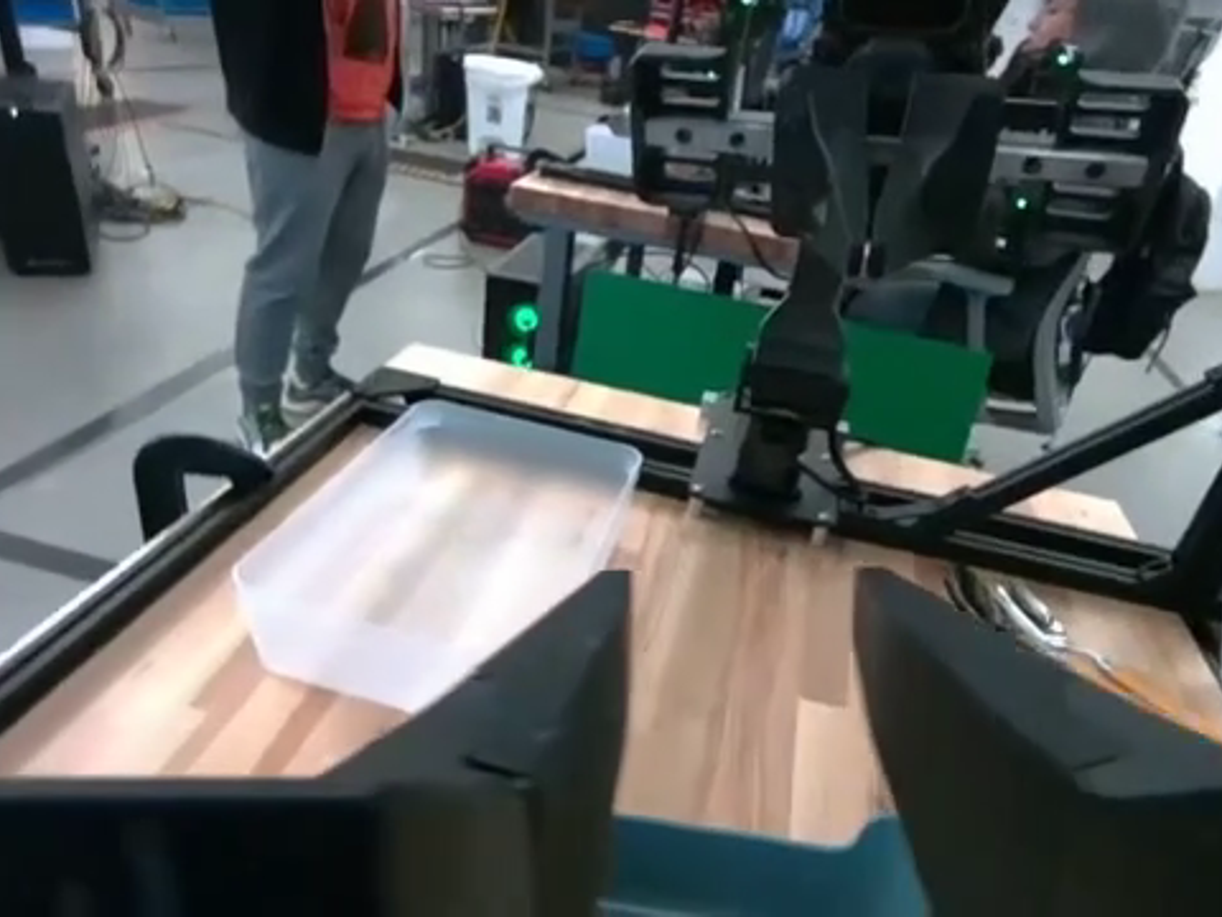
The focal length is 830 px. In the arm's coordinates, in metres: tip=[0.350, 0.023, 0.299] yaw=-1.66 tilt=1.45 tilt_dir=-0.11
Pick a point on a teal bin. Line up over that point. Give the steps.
Teal bin: pixel (688, 869)
Going straight down, the gripper lands: below the picture
Offset right in the picture ≈ 0.040 m
Offset up in the picture ≈ 0.169 m
Picture right, in the arm's axes = (cos(yaw), sin(yaw)) = (cos(-1.66), sin(-1.66)) = (-0.089, -0.996)
Picture up, in the arm's axes = (-sin(yaw), cos(yaw)) = (0.996, -0.089)
Move = offset right × picture right + offset up × picture up = 0.040 × (-0.089, -0.996) + 0.169 × (0.996, -0.089) = (0.165, -0.055) m
Target = tip + move = (0.350, 0.023) + (0.165, -0.055) = (0.515, -0.032) m
Distance to move = √(0.165² + (-0.055)²) = 0.174 m
Lined up before the move (within 0.02 m)? 0.174 ≥ 0.02, so no
